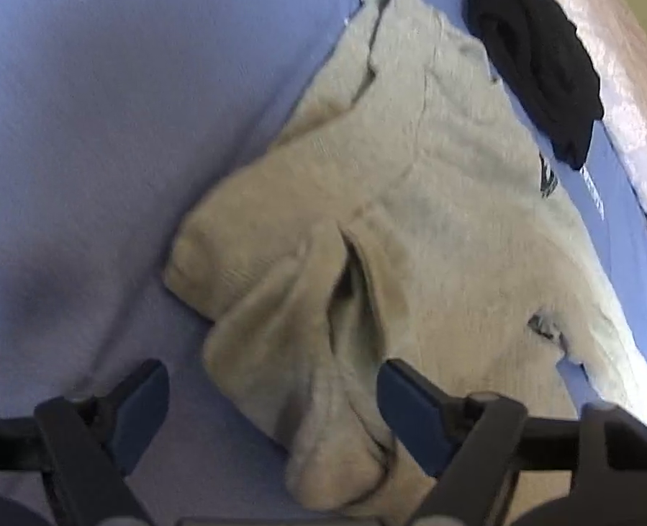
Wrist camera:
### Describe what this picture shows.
A crumpled beige or greyish garment lies on a blue fabric surface with a small black cloth item near the top right, while dark gripper fingers reach in from the bottom edge.

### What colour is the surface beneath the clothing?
The surface is blue.

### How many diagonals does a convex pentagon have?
A convex pentagon has five diagonals.

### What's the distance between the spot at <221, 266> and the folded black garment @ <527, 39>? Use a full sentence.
The segment joining the spot at <221, 266> and the folded black garment @ <527, 39> has a length of 46.9 cm.

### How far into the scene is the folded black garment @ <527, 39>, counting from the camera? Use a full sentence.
Seen from the camera, the folded black garment @ <527, 39> lies at a depth of 50.4 cm.

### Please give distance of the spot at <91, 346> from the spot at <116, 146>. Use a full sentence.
From the spot at <91, 346> to the spot at <116, 146> it is 6.9 cm.

